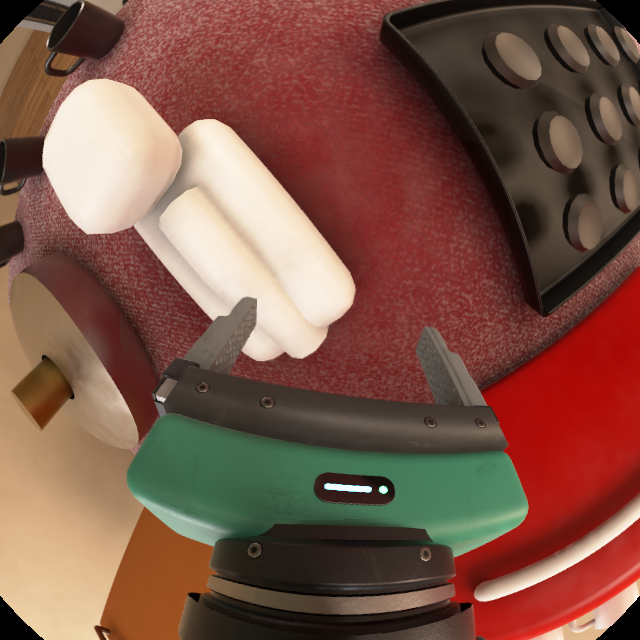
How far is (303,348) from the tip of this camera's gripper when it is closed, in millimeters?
62

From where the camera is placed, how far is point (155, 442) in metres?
0.049

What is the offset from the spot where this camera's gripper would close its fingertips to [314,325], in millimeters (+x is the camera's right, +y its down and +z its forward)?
(-18, 1, 48)

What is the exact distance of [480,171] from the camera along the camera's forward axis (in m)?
0.174

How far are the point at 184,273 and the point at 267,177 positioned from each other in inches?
4.15

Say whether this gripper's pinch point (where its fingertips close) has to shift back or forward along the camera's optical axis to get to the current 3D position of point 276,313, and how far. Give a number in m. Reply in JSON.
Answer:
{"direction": "forward", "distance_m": 0.029}

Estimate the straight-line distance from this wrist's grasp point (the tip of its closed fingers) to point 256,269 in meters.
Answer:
0.073

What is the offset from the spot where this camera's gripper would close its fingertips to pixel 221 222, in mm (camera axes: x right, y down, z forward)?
(-84, -74, 1)

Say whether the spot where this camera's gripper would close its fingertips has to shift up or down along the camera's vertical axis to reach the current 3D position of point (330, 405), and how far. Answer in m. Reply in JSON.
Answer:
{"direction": "down", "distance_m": 0.022}

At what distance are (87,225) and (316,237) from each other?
169mm

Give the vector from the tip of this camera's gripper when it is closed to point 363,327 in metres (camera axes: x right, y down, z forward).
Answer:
(0.034, 0.005, 0.111)

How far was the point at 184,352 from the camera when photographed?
315 mm

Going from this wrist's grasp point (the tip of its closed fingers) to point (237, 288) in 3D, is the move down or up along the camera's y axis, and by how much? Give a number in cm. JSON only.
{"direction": "up", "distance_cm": 2.6}

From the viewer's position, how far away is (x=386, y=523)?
1.63 inches

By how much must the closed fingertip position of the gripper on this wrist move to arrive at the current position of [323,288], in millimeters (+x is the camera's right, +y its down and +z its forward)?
(-11, -28, 31)

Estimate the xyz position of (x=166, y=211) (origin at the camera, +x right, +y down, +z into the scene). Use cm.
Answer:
(-11.0, -7.8, 14.8)

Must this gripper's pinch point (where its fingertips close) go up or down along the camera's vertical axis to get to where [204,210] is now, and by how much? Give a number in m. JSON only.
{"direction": "up", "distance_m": 0.081}

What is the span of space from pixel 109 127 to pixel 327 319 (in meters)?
0.211

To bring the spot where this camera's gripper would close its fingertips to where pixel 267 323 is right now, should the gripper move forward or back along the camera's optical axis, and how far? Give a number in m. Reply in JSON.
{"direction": "forward", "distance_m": 0.034}

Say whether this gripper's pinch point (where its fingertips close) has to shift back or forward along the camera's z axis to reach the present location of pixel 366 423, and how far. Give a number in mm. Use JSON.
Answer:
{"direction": "back", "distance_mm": 96}
